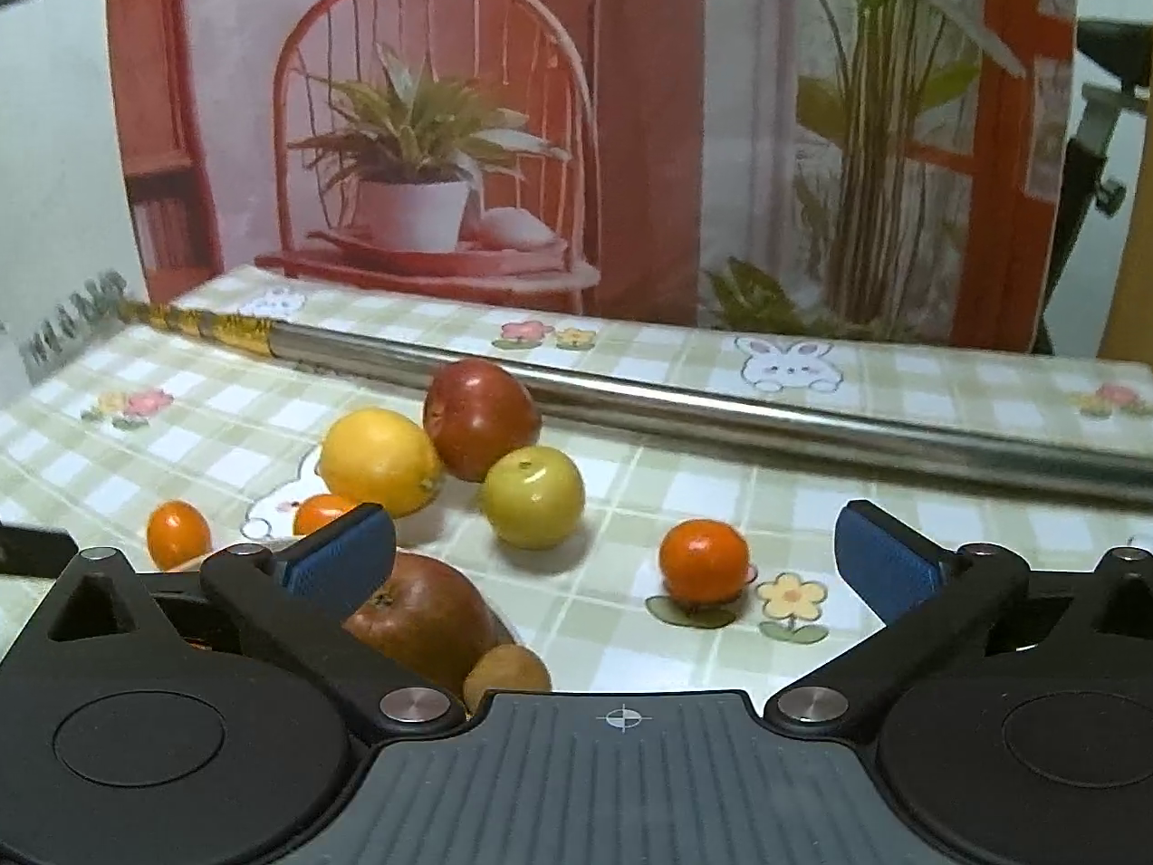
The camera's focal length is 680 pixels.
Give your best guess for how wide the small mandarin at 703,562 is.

1.5 in

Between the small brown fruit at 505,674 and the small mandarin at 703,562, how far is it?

4.1 in

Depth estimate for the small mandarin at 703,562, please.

10.4 in

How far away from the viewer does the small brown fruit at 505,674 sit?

7.4 in

